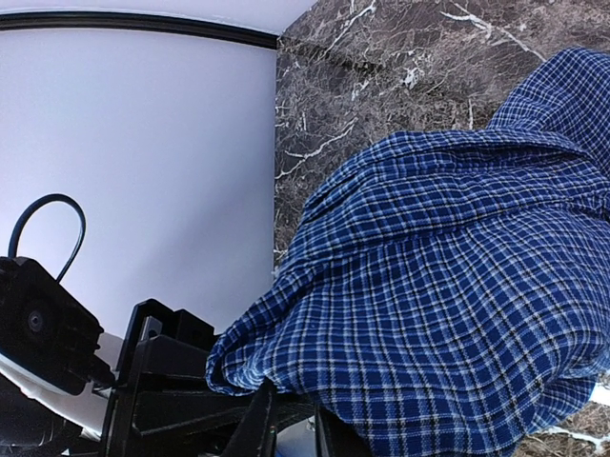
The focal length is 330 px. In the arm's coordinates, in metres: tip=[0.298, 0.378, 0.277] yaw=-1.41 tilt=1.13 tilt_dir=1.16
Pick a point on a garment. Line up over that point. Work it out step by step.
Garment: pixel (435, 309)
Where the gripper would land: (558, 295)
Gap right in the picture ≈ 0.019 m (measured parallel to the ground, though from here the point appears left of the landing spot)
Gap up in the picture ≈ 0.025 m (measured parallel to the ground, though from here the point appears below the landing spot)
Picture right, in the arm's axes = (cos(yaw), sin(yaw)) = (cos(-1.41), sin(-1.41)) = (0.160, -0.987)
Picture up, in the arm's axes = (-sin(yaw), cos(yaw)) = (0.987, 0.160)
Move = gap right × picture right + gap up × picture up = 0.019 × (0.160, -0.987) + 0.025 × (0.987, 0.160) = (0.028, -0.015) m
Target = tip + move = (0.298, 0.378) + (0.028, -0.015) = (0.326, 0.363) m
Length of the move = √(0.028² + (-0.015)²) = 0.032 m
Lined up before moving (within 0.02 m)? 0.032 ≥ 0.02, so no
